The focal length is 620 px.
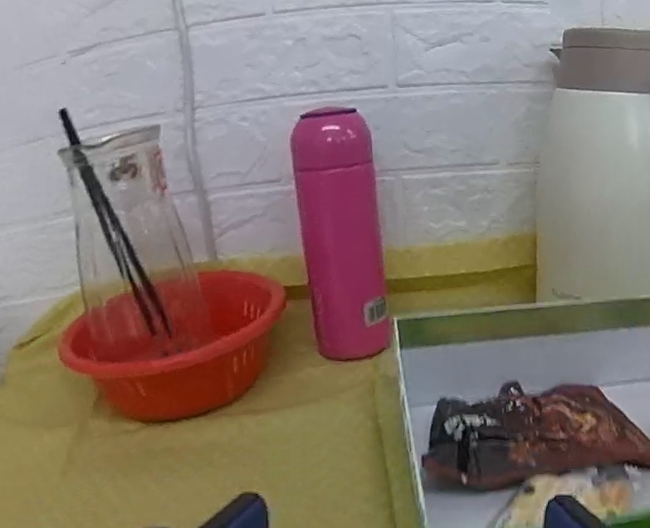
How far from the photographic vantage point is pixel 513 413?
0.358m

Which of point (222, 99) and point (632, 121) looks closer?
point (632, 121)

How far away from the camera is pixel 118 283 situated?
445 millimetres

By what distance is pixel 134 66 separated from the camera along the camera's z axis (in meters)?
0.526

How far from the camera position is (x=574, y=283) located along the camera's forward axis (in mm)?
466

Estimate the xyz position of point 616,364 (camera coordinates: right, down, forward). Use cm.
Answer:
(20.6, 6.8, 40.2)

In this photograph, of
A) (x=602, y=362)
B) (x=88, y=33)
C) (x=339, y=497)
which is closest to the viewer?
(x=339, y=497)

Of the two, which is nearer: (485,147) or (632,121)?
(632,121)

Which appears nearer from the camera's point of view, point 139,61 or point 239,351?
point 239,351

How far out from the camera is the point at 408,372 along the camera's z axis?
41.1 centimetres

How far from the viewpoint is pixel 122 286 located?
1.465ft

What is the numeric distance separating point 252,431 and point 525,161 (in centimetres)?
33.8

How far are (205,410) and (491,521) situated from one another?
9.16 inches

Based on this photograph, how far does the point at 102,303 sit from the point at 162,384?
3.24 inches

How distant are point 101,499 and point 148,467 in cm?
4.1

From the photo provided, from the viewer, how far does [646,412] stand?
371 mm

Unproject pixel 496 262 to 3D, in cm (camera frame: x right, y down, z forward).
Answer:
(15.8, -0.3, 56.0)

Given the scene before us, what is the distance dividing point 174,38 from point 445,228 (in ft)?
0.998

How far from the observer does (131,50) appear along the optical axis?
0.521 metres

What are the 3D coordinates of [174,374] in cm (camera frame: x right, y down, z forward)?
(-10.4, 7.3, 41.3)

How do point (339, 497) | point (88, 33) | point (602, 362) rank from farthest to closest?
point (88, 33)
point (602, 362)
point (339, 497)

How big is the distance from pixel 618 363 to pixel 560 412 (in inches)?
2.91

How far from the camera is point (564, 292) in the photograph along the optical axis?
476mm
